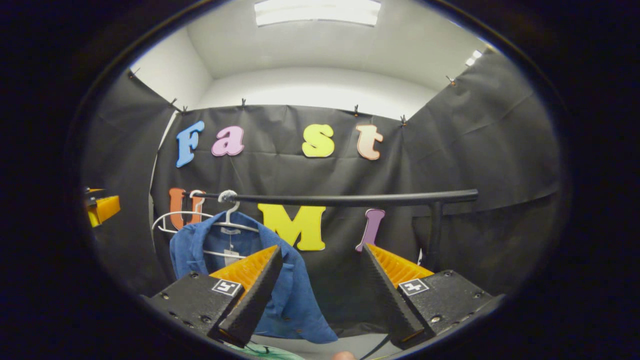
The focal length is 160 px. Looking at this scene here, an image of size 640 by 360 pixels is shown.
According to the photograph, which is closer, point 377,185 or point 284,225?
point 284,225

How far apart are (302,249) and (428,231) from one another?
0.71 meters

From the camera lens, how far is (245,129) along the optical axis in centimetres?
85.1

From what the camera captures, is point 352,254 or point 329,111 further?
point 329,111

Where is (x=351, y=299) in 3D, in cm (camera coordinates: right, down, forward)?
(20.3, 87.5, 78.9)

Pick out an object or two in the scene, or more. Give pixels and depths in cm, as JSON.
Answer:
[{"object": "jacket", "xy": [200, 245], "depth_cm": 26.5}, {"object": "rail", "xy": [350, 200], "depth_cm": 21.0}]

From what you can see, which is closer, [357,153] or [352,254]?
[352,254]

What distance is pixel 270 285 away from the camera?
98 millimetres

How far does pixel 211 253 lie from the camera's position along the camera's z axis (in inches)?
12.15

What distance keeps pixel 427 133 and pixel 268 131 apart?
103.2 cm

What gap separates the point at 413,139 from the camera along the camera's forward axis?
100.0 cm

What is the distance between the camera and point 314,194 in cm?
84.7

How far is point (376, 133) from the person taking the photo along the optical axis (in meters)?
1.05

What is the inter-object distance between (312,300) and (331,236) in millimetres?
490

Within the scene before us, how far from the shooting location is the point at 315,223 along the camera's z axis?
794 mm

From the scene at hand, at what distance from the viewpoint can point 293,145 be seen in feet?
2.97

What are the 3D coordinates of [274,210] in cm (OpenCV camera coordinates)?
(-23.4, 14.7, 76.3)

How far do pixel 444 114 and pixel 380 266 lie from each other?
1085mm
